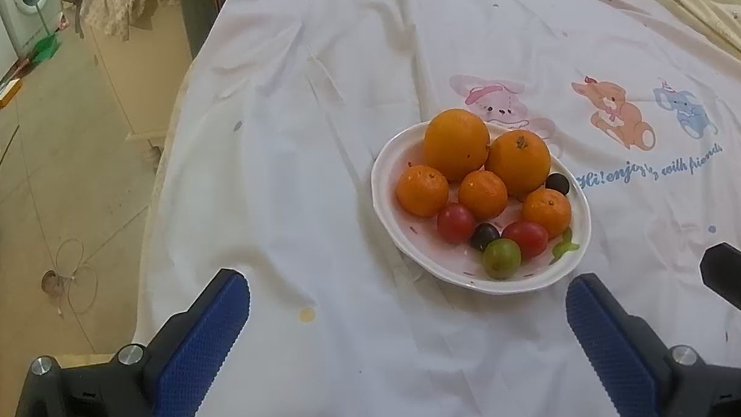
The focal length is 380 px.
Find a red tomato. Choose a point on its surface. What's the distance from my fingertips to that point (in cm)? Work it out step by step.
Where the fingertips would meet: at (405, 265), depth ≈ 13.1 cm
Red tomato: at (456, 223), depth ≈ 29.2 cm
Ahead = object depth - fingertip depth = 29.2 - 13.1 = 16.1 cm
Right of the fingertips ≈ 4.0 cm
Down from the fingertips ≈ 0.9 cm
Total distance = sqrt(ahead^2 + right^2 + down^2) = sqrt(16.1^2 + 4.0^2 + 0.9^2) = 16.6 cm
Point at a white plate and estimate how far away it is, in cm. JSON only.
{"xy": [402, 146], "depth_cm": 34.8}
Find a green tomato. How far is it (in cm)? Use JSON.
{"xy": [500, 259], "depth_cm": 26.6}
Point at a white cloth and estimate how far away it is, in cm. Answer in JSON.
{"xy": [375, 395], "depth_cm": 19.7}
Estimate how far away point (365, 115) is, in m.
0.379
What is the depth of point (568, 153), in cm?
38.7
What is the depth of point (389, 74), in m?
0.433
